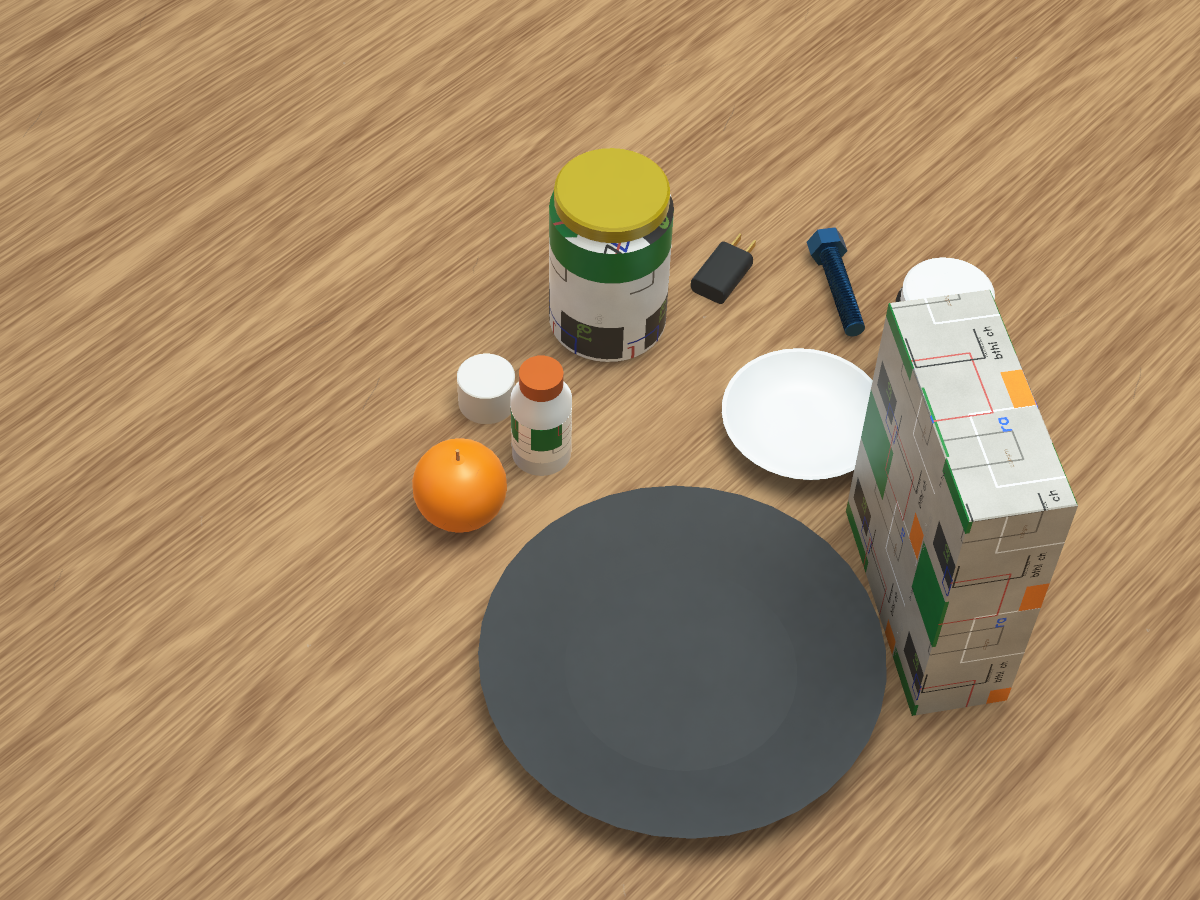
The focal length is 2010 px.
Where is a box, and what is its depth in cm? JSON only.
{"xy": [956, 501], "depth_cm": 114.5}
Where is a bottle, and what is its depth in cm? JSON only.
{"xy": [541, 417], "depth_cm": 136.4}
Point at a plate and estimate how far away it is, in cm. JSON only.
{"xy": [682, 662], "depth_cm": 132.2}
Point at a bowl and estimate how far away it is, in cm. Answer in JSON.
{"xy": [798, 412], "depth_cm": 144.8}
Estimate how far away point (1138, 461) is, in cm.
143.3
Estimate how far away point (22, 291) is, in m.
1.508
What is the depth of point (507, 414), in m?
1.442
